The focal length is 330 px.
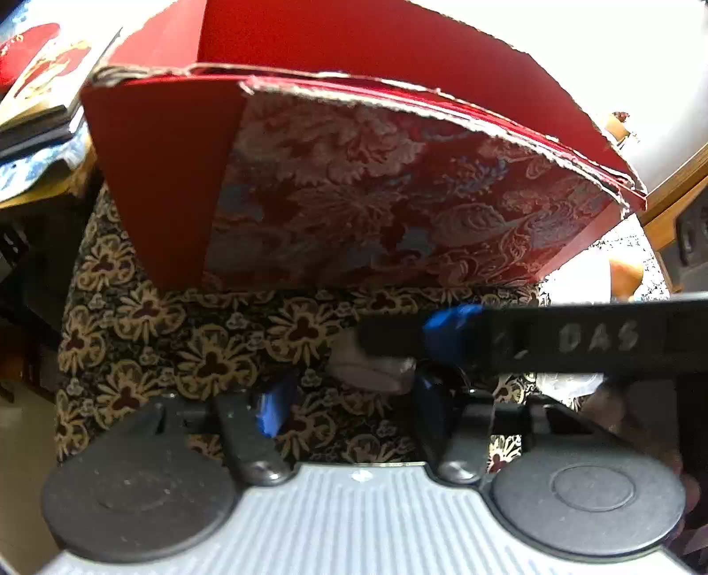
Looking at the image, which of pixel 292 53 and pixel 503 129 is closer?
pixel 503 129

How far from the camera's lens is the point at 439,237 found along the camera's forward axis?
152mm

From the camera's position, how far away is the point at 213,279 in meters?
0.151

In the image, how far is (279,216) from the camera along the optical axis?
0.386ft

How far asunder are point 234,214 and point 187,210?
1.8 centimetres

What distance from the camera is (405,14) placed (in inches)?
7.27

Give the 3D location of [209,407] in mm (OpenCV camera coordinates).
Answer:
(-48, 35, 89)

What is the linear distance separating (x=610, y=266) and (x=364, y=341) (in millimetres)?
298

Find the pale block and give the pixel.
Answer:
[367,367]

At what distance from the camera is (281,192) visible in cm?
10.6

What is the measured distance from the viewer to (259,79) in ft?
0.220

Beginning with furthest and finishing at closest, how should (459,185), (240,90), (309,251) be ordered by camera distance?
(309,251) → (459,185) → (240,90)

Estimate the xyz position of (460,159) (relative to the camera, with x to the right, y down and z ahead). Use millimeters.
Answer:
(33, -46, 103)

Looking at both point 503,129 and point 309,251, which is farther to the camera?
point 309,251

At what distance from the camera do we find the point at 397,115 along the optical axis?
8.3cm

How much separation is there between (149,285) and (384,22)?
247 mm

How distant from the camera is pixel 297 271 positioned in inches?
6.28

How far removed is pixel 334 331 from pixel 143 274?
0.375 ft

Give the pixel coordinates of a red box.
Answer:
(363, 186)

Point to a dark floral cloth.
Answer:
(146, 319)
